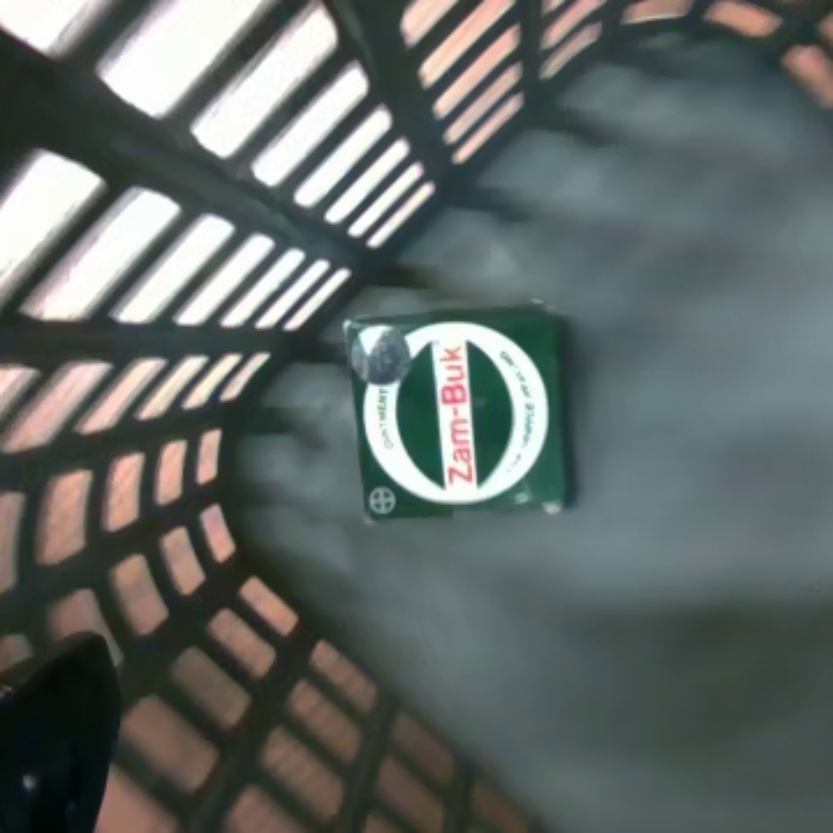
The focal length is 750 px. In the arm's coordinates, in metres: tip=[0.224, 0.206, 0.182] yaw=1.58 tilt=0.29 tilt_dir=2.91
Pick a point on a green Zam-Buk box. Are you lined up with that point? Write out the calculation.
Green Zam-Buk box: at (461, 417)
Spot straight below the gripper: (461, 444)
Error right in the picture: about 0.000 m
Error up in the picture: about 0.009 m
Picture right, in the arm's axes = (cos(yaw), sin(yaw)) = (cos(1.58), sin(1.58)) = (-0.009, 1.000)
Picture up, in the arm's axes = (-sin(yaw), cos(yaw)) = (-1.000, -0.009)
Move = error right * picture right + error up * picture up = 0.000 * (-0.009, 1.000) + 0.009 * (-1.000, -0.009) = (-0.009, 0.000) m
New position = tip + move = (0.224, 0.206) + (-0.009, 0.000) = (0.215, 0.206) m
Length of the move = sqrt((-0.009)^2 + 0.000^2) = 0.009 m
Lined up (within 0.02 m)? 0.009 < 0.02, so yes
